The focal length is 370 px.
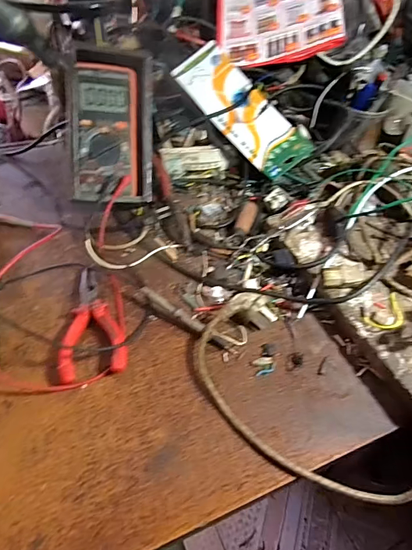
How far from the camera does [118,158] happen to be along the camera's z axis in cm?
51.8

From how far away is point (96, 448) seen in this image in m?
0.342

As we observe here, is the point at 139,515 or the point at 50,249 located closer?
the point at 139,515

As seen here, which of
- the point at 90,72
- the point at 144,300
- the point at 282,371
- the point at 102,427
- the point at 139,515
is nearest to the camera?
the point at 139,515

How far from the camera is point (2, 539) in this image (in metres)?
0.299

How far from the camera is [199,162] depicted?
0.592 meters

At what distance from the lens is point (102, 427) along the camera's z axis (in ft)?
1.159

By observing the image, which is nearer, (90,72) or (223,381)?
(223,381)

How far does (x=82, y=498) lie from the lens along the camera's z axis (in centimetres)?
31.8

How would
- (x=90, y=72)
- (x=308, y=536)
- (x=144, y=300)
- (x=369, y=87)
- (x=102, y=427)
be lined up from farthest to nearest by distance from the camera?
(x=308, y=536)
(x=369, y=87)
(x=90, y=72)
(x=144, y=300)
(x=102, y=427)

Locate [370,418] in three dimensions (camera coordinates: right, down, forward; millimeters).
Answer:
(163, 141, 370)

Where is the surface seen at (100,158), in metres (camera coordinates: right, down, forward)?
(-0.146, -0.161, 0.512)

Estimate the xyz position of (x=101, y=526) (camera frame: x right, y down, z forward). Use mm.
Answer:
(-82, 197, 306)

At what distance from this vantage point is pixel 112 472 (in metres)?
0.331

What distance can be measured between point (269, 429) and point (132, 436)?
127 millimetres

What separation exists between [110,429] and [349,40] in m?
0.751

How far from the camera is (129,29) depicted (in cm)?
58.7

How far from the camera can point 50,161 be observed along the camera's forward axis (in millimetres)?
621

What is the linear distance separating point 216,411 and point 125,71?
1.473 ft

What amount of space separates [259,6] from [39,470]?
0.758 meters

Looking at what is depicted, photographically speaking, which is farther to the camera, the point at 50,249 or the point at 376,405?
the point at 50,249

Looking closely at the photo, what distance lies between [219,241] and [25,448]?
31.7 centimetres

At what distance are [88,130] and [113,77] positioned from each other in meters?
0.081
